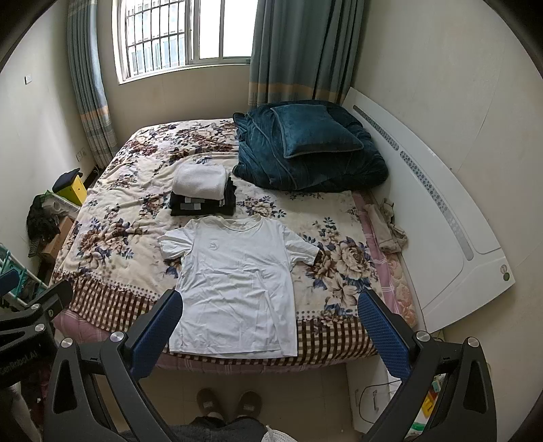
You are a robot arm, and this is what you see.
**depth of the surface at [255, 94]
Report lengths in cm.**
around 126.9 cm

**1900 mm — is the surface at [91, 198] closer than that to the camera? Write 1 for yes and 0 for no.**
1

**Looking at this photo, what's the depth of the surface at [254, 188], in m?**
around 0.904 m

